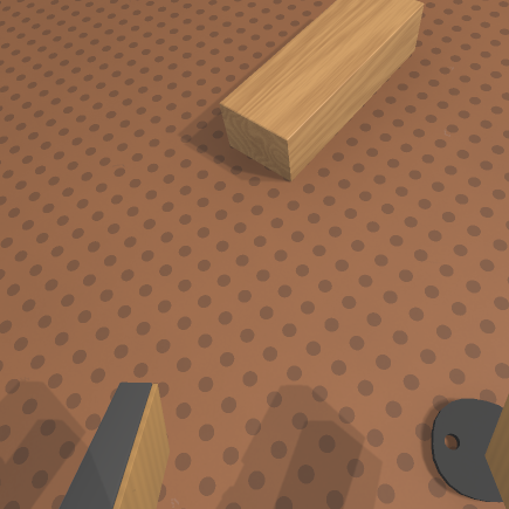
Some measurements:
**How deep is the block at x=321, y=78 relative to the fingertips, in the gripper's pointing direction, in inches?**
4.6 in

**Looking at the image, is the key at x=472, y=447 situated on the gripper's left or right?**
right

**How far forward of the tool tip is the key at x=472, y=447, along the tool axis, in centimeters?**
1.7 cm

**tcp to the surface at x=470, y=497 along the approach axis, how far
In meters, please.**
0.008 m

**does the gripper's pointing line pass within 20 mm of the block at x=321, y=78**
no

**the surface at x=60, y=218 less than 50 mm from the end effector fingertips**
no

